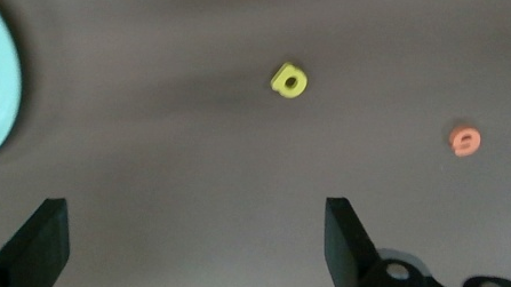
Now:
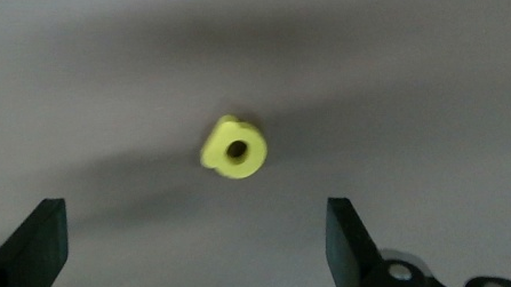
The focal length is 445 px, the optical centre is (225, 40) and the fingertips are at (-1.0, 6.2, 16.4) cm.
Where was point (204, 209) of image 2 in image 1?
[268, 113]
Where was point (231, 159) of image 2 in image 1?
[287, 86]
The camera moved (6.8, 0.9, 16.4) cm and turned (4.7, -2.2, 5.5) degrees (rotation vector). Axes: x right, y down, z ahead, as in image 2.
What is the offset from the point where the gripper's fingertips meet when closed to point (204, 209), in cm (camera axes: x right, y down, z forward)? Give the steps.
Match in image 1: (268, 113)
Lens distortion: small
Without the rotation = (268, 113) rotated by (-4.7, 2.2, -5.5) degrees = (295, 146)
Parallax in x = 295 - 204 = 91 px
Pixels from centre = 295 - 225 = 70 px
Depth = (focal length × move right - pixels from centre × move ahead) / parallax = (445 × 6.8 - 70 × 16.4) / 91 = (3026 - 1148) / 91 = 1878 / 91 = 20.6 cm
Right of the camera = (x - centre x) × depth / focal length = (204 - 225) × 20.6 / 445 = -1.0 cm
Down from the camera = (y - centre y) × depth / focal length = (209 - 40) × 20.6 / 445 = 7.8 cm
From the fingertips = (right, down, depth) - fingertips = (-1.0, 7.8, 20.6) - (-1.0, 6.2, 16.4) = (0.0, 1.6, 4.2) cm
Between the fingers? no
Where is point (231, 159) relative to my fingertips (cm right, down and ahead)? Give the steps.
Match in image 1: (287, 86)
Lens distortion: small
Without the rotation = (287, 86) rotated by (-4.7, 2.2, -5.5) degrees = (311, 117)
Parallax in x = 311 - 231 = 80 px
Pixels from centre = 311 - 225 = 86 px
Depth = (focal length × move right - pixels from centre × move ahead) / parallax = (445 × 6.8 - 86 × 16.4) / 80 = (3026 - 1410.4) / 80 = 1615.6 / 80 = 20.2 cm
Right of the camera = (x - centre x) × depth / focal length = (231 - 225) × 20.2 / 445 = 0.3 cm
Down from the camera = (y - centre y) × depth / focal length = (159 - 40) × 20.2 / 445 = 5.4 cm
From the fingertips = (right, down, depth) - fingertips = (0.3, 5.4, 20.2) - (-1.0, 6.2, 16.4) = (1.3, -0.8, 3.8) cm
Between the fingers? no
